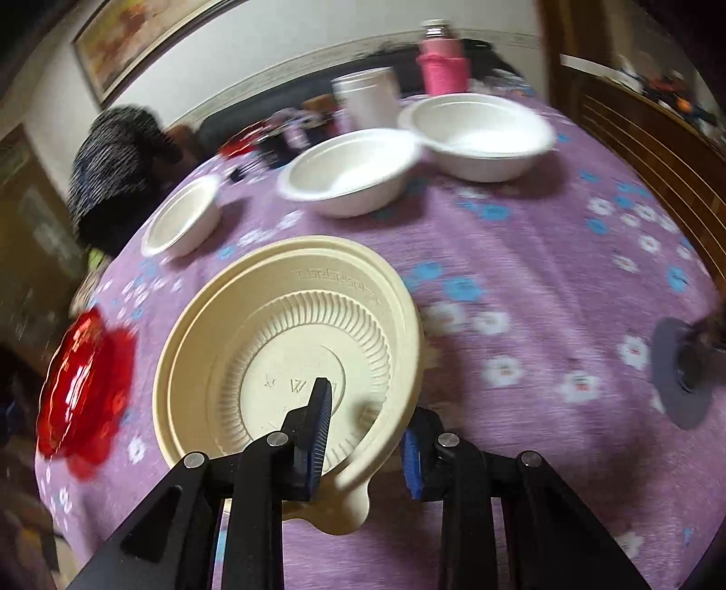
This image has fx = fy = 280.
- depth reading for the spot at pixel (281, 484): 65 millimetres
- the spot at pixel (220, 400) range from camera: 153 millimetres
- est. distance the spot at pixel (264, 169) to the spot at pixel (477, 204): 339 millimetres
